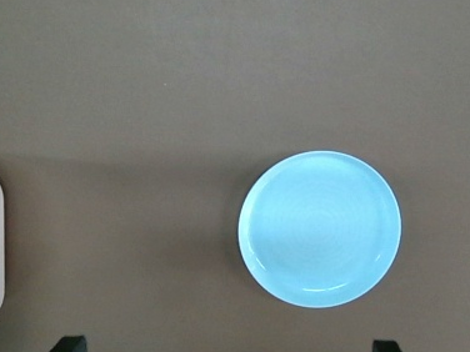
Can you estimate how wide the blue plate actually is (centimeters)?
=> 18 cm
